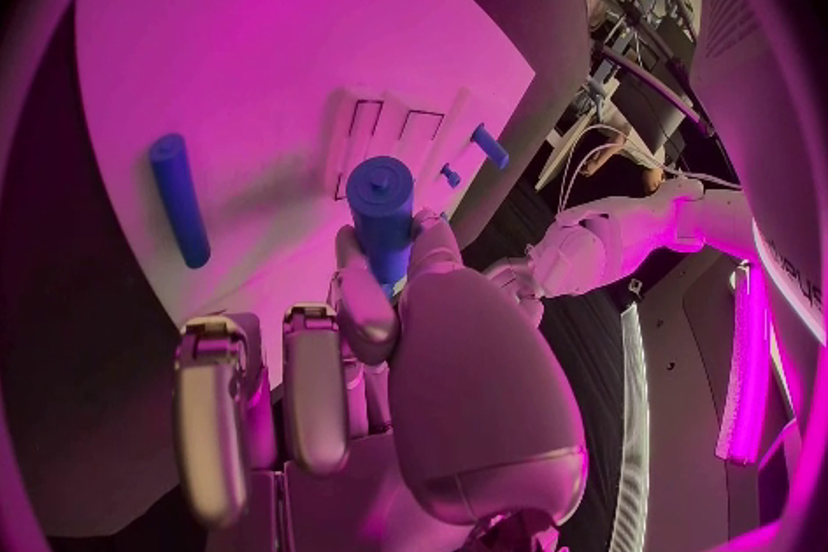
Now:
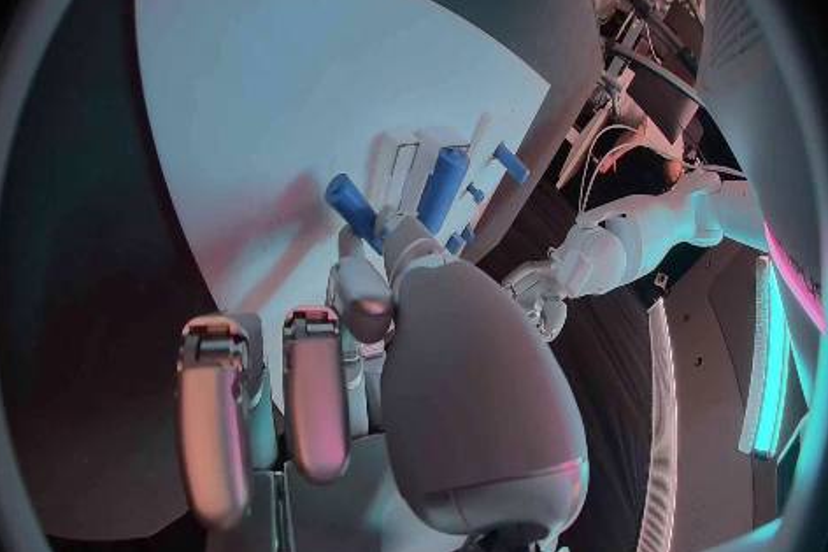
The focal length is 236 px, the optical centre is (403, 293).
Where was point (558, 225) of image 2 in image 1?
[535, 224]
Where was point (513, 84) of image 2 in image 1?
[496, 62]
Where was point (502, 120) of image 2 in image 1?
[483, 100]
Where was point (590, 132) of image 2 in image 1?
[572, 136]
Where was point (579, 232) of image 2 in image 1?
[558, 230]
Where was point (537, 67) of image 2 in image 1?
[523, 50]
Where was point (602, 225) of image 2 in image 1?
[582, 223]
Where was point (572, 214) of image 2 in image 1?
[551, 214]
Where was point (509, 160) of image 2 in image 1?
[490, 145]
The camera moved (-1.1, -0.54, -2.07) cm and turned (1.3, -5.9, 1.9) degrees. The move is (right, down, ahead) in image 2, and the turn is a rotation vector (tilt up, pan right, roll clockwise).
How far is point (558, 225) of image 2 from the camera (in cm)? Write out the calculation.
In image 1: (535, 224)
Lens distortion: too large to triangulate
Estimated depth ~ 162.5 cm
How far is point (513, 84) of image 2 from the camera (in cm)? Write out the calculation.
In image 1: (496, 62)
Lens distortion: too large to triangulate
Estimated depth ~ 18.2 cm
